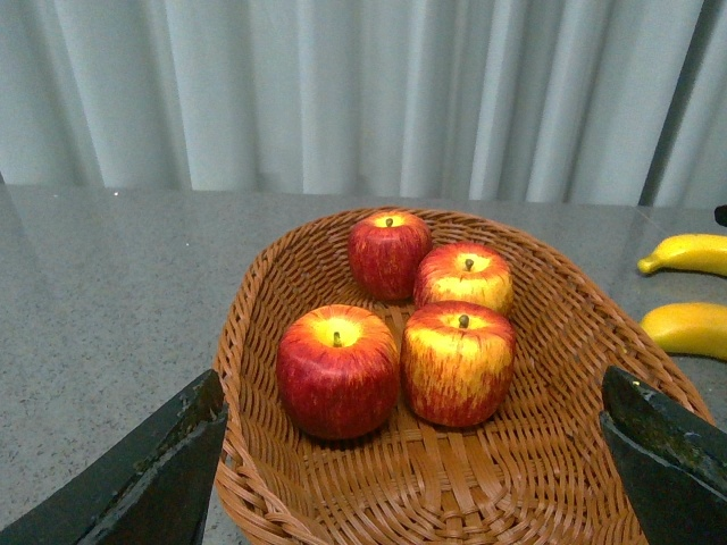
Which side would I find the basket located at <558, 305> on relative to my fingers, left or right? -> right
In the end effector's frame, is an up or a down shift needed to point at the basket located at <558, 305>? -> Down
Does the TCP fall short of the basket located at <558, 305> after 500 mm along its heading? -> No
